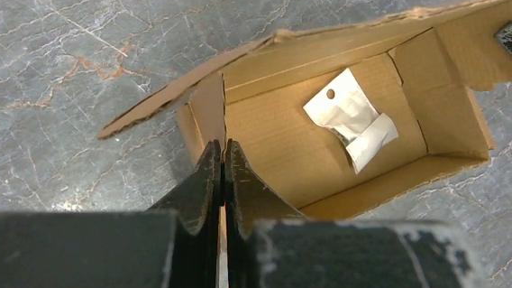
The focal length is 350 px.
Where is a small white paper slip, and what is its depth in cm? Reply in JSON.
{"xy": [341, 107], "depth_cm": 25.8}
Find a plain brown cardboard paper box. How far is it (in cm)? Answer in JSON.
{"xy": [416, 60], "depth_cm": 25.1}
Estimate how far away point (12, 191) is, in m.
0.21
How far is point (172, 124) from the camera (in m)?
0.24
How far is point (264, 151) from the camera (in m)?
0.25
